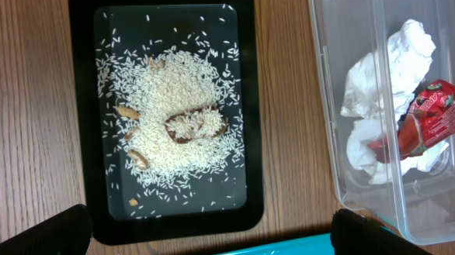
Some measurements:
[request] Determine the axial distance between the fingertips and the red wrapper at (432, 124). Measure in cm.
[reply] 20.5 cm
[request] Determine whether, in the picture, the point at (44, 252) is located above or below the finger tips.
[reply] below
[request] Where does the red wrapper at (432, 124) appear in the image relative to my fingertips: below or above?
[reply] above
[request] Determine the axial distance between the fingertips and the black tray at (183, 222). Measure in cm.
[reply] 15.4 cm
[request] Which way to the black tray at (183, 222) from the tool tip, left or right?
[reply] left
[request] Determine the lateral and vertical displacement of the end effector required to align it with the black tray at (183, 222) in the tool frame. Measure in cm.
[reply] left 3.5 cm, down 16.1 cm
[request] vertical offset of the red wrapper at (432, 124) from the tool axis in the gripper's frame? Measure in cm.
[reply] down 5.4 cm
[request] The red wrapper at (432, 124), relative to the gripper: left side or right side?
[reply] right
